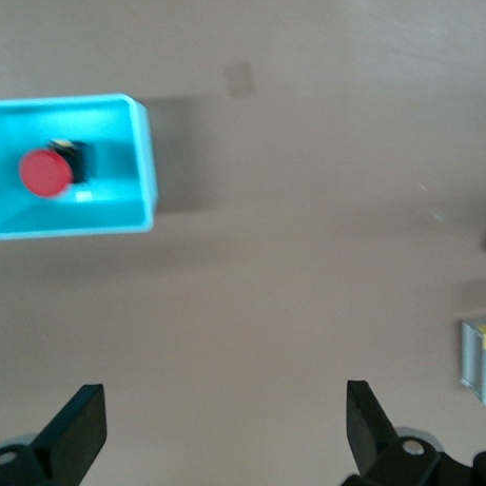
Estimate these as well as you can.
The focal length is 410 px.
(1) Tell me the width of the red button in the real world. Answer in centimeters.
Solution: Around 3.6 centimetres
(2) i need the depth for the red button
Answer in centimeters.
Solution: Around 31.2 centimetres
